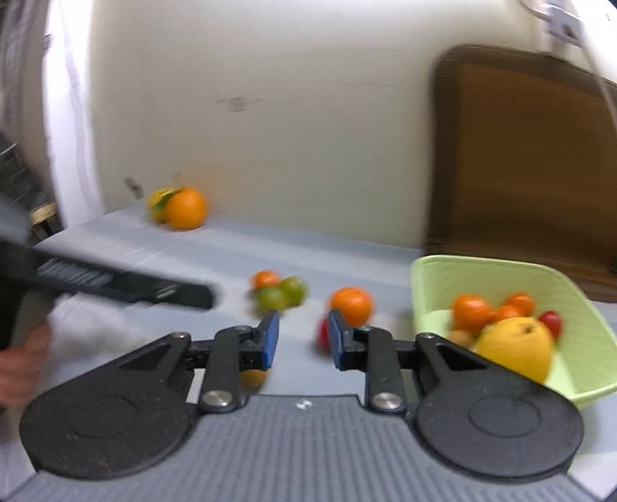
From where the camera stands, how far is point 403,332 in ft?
0.87

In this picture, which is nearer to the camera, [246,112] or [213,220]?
[246,112]

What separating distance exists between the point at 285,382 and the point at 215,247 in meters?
0.32

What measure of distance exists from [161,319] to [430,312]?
11.08 inches

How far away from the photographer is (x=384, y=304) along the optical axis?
0.32 m

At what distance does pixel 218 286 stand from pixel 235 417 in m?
0.32

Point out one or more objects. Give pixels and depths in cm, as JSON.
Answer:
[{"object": "light green basket", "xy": [432, 278], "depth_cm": 25.1}, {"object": "yellow fruit", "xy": [515, 347], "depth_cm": 13.6}, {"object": "stem", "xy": [166, 199], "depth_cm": 54.0}, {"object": "mandarin", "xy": [351, 305], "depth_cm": 24.3}]

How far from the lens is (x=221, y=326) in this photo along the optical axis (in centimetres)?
28.0

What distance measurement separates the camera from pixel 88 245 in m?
0.51

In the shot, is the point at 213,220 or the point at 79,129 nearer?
the point at 213,220

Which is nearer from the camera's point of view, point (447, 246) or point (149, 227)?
point (447, 246)

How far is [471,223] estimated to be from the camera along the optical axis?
348mm

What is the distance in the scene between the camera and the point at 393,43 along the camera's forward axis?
0.31 m

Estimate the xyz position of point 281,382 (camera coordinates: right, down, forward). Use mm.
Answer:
(-19, 105, 211)

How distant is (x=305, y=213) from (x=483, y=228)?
0.28 m

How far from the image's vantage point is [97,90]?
22.43 inches

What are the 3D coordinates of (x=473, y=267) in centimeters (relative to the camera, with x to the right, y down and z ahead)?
(16.1, 1.7, 24.3)

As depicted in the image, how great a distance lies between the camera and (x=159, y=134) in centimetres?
52.7
